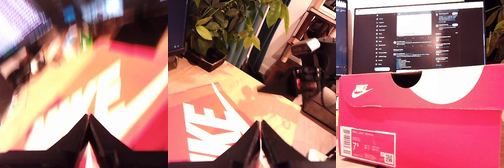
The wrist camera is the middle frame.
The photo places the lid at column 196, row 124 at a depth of 0.365 metres.
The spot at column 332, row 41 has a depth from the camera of 0.398 metres.
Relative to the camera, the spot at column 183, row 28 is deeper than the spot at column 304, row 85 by 0.109 metres.
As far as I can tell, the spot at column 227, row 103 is 0.449 metres from the camera.
